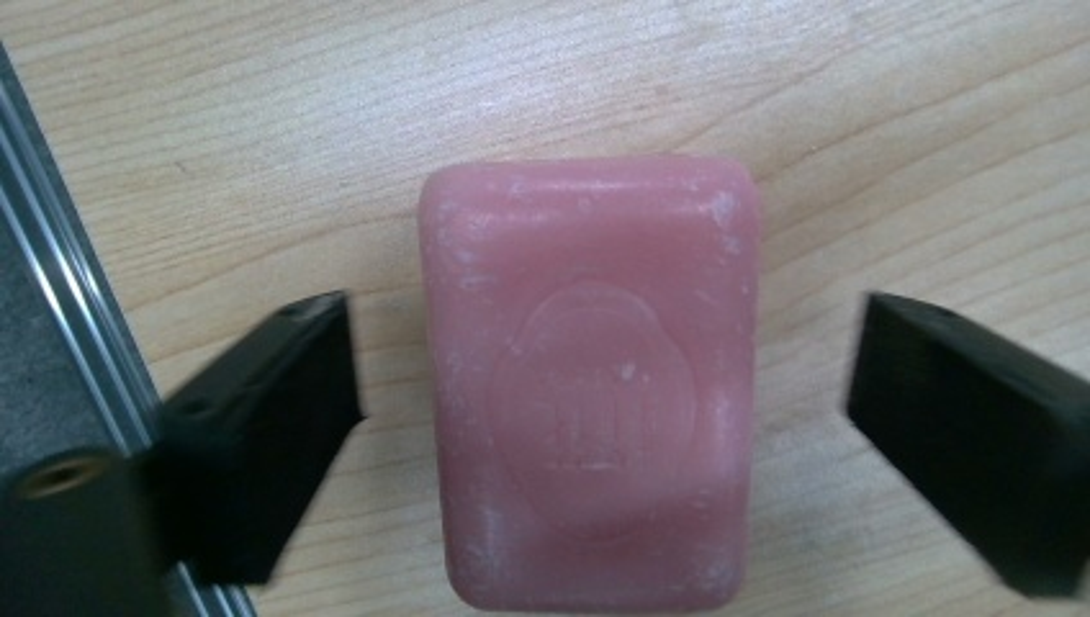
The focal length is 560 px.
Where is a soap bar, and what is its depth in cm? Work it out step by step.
Position in the image: (589, 392)
Endpoints: (438, 383), (751, 383)
Size in the image = 751 - 438 = 313 px
Actual size: about 4.9 cm
Distance from the camera = focal length * actual size / size in the image = 560 * 4.9 / 313 = 8.8 cm
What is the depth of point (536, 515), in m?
0.090
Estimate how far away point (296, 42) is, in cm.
10.6
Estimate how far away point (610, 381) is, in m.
0.086
